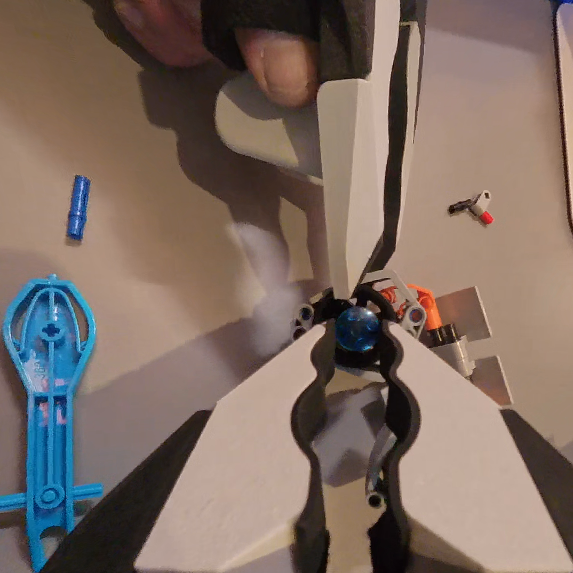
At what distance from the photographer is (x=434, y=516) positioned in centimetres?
6.2

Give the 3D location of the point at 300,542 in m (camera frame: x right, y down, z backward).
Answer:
(0.002, 0.042, -0.064)

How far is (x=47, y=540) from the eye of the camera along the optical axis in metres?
0.146

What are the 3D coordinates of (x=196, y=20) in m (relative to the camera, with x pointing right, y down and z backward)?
(-0.027, -0.088, -0.177)

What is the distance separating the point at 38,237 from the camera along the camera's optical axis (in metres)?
0.179

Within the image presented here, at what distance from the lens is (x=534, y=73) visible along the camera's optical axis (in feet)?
1.106

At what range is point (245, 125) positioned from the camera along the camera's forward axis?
159 mm

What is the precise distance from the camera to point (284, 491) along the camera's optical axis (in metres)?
0.071

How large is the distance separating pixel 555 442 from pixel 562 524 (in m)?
0.230

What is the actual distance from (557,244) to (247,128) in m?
0.249

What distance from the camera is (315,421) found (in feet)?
0.334

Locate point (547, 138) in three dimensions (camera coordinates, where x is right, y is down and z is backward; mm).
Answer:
(199, -108, -322)

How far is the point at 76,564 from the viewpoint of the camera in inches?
2.47

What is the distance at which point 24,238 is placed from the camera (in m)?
0.177
